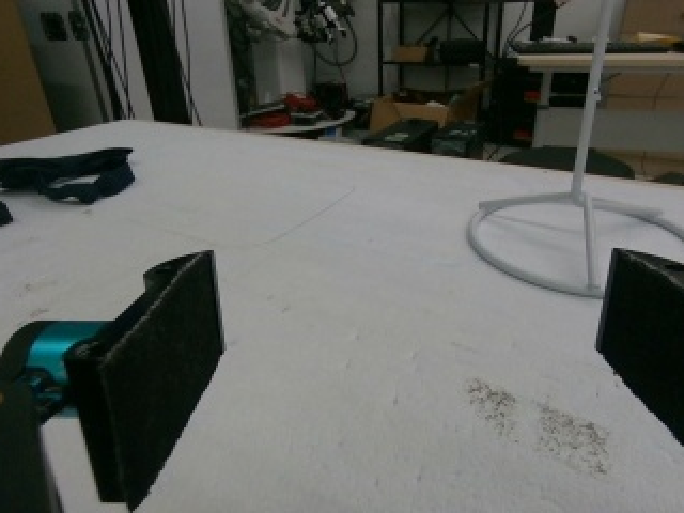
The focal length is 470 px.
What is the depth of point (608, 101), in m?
1.953
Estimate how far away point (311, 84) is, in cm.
349.2
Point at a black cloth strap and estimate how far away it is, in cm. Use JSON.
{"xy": [41, 176], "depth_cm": 39.4}
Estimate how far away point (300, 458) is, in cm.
15.7
